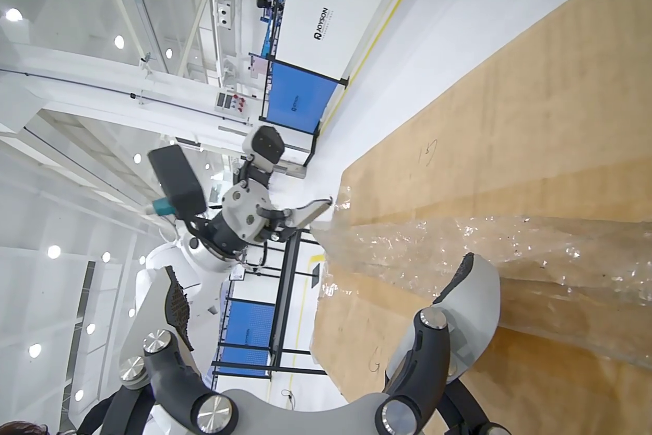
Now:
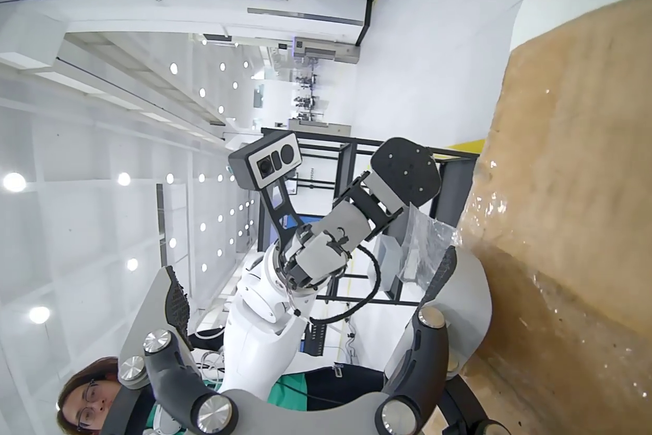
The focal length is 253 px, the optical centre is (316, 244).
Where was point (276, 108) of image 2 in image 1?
hidden
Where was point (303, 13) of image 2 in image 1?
hidden
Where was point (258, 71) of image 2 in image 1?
[217, 173]
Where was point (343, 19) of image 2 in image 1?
[294, 146]
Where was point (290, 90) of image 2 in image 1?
hidden
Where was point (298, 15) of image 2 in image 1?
hidden
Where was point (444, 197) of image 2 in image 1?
hidden
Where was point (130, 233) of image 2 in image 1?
[41, 312]
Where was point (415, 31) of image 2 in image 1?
[349, 159]
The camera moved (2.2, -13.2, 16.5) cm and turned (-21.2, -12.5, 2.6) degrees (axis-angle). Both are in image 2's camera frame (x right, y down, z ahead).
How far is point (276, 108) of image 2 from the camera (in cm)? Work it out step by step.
Match in image 1: hidden, so can't triangulate
Depth by eye ≈ 520.6 cm
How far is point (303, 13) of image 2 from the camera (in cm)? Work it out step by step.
Match in image 1: hidden, so can't triangulate
Depth by eye ≈ 312.1 cm
